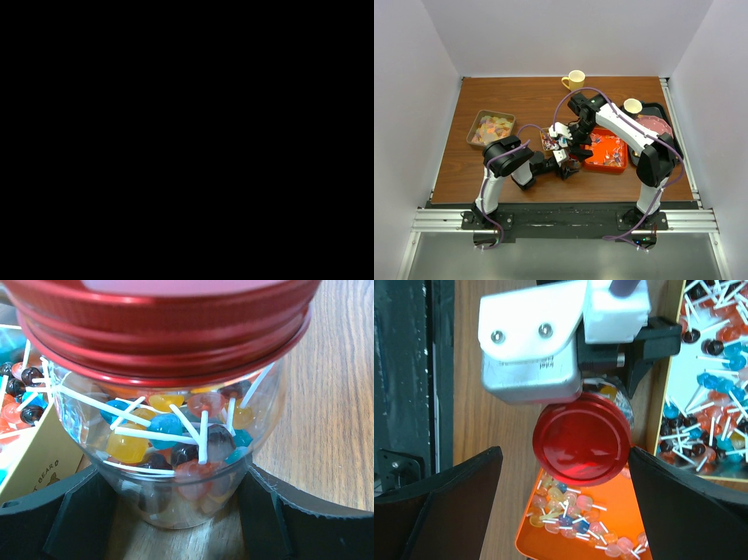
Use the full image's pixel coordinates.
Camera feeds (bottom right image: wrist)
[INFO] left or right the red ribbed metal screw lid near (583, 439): right
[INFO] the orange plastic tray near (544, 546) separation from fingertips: 234 millimeters
